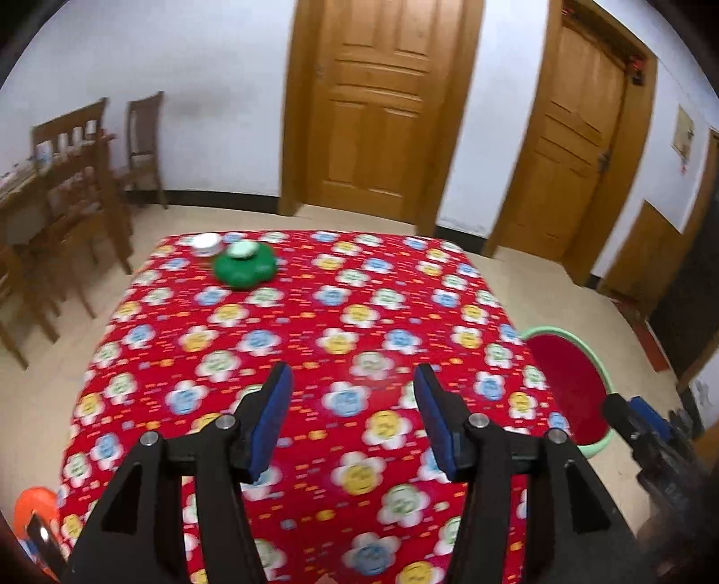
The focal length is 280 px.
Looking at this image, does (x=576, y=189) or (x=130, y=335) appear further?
(x=576, y=189)

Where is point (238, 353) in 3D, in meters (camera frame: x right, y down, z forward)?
(-0.124, 0.059, 0.268)

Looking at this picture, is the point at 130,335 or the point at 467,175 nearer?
the point at 130,335

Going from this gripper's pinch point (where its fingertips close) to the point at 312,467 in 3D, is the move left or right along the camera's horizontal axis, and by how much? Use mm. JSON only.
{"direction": "left", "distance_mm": 36}

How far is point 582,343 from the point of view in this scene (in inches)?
14.67

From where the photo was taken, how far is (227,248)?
0.41 m

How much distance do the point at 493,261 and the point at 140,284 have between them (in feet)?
5.90

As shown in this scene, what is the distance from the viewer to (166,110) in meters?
1.22

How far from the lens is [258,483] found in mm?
174

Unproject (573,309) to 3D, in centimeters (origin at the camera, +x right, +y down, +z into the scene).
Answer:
(141.3, 8.0, 139.3)

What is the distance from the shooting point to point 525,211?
5.292 ft

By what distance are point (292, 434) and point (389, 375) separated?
0.11 metres

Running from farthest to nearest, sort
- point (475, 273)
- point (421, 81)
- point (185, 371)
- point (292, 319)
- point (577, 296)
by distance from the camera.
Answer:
point (577, 296), point (421, 81), point (475, 273), point (292, 319), point (185, 371)

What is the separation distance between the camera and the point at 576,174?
4.397 feet

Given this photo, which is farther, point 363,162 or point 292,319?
point 363,162

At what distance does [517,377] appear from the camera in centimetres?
28.1

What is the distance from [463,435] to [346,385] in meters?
0.20

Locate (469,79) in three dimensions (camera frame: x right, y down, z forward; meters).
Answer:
(0.571, -1.103, 0.988)

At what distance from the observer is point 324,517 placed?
16.0 centimetres

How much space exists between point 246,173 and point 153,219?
2.604 ft

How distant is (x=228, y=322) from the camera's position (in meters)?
0.30

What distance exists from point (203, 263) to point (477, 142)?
57.05 inches

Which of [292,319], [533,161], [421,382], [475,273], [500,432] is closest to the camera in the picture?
[500,432]

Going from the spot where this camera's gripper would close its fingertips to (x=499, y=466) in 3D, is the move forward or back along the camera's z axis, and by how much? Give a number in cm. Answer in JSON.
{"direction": "back", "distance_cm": 7.6}

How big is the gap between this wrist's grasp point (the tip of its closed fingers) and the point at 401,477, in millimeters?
135

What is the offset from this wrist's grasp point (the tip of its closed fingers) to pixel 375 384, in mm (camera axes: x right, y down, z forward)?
(19, 51, 131)

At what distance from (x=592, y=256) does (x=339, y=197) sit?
1.92 metres
